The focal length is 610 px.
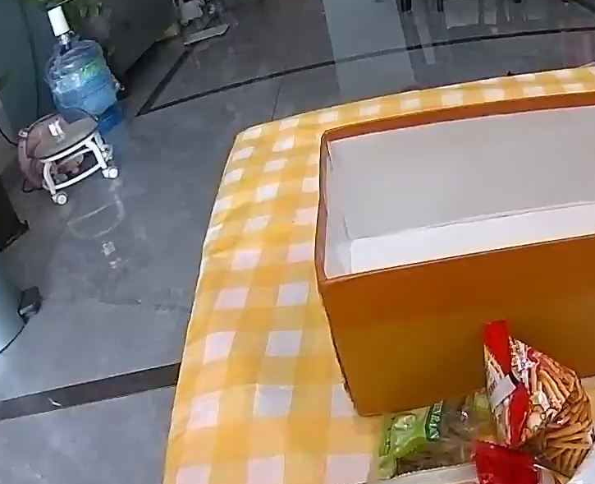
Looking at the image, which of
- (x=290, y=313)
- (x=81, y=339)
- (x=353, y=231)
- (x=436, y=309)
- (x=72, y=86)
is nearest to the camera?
(x=436, y=309)

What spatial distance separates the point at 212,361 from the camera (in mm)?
486

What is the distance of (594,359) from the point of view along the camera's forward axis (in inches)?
14.42

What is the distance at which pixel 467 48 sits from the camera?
232.4 centimetres

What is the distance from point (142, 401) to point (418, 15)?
96.16 inches

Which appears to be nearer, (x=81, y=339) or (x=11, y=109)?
(x=81, y=339)

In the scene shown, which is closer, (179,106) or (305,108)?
(305,108)

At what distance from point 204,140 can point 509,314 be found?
1.850 m

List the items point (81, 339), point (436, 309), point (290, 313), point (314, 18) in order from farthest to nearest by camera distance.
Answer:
point (314, 18), point (81, 339), point (290, 313), point (436, 309)

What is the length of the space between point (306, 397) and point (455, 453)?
13.5 cm

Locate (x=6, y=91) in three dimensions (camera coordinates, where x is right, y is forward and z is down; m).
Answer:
(-1.256, 2.359, -0.672)

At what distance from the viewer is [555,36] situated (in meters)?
2.287

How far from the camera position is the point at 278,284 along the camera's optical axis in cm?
55.2

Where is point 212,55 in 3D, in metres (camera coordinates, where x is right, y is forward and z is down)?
(-0.472, 3.111, -0.977)

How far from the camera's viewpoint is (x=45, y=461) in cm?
103.9

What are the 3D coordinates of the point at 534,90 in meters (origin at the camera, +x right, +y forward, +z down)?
(0.314, 0.789, -0.219)

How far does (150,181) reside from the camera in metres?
1.925

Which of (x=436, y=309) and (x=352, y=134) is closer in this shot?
(x=436, y=309)

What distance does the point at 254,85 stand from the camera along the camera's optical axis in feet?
8.071

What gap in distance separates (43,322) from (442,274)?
132.1cm

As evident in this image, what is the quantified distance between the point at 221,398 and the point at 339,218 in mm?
175

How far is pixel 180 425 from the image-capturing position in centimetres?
44.8

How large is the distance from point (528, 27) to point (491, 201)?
2250 millimetres
